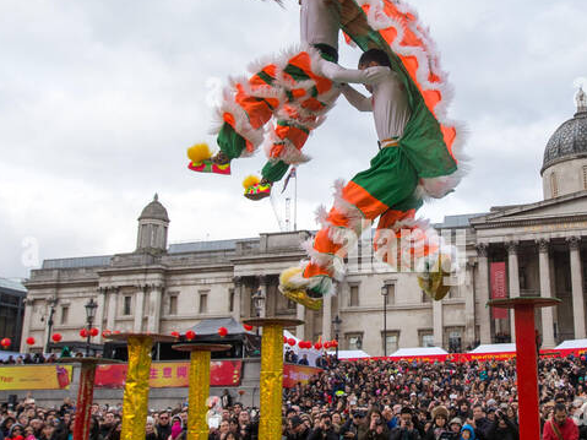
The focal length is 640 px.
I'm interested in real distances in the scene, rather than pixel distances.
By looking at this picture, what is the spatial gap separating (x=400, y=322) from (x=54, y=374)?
3270 centimetres

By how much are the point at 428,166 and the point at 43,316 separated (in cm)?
6540

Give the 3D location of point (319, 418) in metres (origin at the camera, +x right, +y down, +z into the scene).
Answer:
(0.51, 3.70, 11.64)

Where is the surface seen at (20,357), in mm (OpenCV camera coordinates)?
(-10961, 5829, 28086)

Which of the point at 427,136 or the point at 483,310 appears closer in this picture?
the point at 427,136

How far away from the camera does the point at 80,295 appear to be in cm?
6402

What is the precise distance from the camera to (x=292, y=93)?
409 cm

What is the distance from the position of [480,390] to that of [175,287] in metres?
43.6

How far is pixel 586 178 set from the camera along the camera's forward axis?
4550cm

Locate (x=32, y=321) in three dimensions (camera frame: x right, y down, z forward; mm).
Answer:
(-23727, 9943, 64065)

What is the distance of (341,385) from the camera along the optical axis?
2264 cm

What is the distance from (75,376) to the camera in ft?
69.8

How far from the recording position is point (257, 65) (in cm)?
423

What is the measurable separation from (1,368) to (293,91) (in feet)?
71.9

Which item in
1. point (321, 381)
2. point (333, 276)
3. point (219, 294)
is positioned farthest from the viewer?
point (219, 294)

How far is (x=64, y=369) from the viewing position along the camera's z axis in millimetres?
21444

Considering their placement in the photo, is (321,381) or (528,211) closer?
(321,381)

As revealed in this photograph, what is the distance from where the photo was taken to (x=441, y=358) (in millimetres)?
27683

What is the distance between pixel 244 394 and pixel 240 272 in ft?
121

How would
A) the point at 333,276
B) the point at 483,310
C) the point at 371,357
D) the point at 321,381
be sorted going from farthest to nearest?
the point at 483,310
the point at 371,357
the point at 321,381
the point at 333,276

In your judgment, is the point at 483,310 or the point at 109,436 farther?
the point at 483,310

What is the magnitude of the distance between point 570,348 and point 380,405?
62.7 ft

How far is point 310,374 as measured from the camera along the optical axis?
24.6 meters
